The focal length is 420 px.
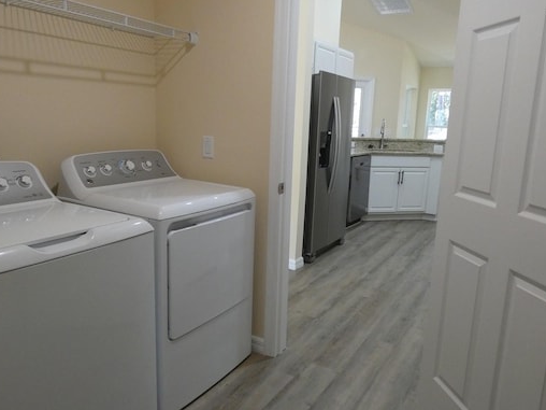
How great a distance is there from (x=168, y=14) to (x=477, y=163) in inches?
70.8

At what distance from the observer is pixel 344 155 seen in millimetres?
4067

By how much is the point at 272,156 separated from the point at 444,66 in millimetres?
9081

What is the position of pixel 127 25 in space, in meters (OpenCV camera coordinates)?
(-0.71, -0.87, 2.06)

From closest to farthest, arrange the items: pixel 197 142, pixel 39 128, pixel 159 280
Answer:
pixel 159 280 → pixel 39 128 → pixel 197 142

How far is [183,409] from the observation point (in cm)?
186

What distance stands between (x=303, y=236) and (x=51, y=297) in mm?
2717

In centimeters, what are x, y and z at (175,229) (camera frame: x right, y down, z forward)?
(-38, 10, 167)

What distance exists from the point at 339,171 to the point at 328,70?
922 millimetres

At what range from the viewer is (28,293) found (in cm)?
114

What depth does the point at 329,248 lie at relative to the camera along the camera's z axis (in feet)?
13.9

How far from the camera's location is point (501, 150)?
1.35 meters

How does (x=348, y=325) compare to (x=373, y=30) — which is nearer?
(x=348, y=325)

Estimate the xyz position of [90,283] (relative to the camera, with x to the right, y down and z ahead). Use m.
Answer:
(-0.56, 0.24, 1.30)

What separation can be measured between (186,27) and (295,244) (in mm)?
1953

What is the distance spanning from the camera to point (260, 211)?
219 cm

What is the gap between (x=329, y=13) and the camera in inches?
157

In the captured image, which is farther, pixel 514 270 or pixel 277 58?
pixel 277 58

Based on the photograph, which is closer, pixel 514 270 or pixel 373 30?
pixel 514 270

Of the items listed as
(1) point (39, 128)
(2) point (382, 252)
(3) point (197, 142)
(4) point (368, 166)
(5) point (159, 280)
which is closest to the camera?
(5) point (159, 280)

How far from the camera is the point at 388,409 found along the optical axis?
6.22 feet

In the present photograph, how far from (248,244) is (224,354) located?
1.78ft

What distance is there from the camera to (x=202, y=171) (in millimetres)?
2350
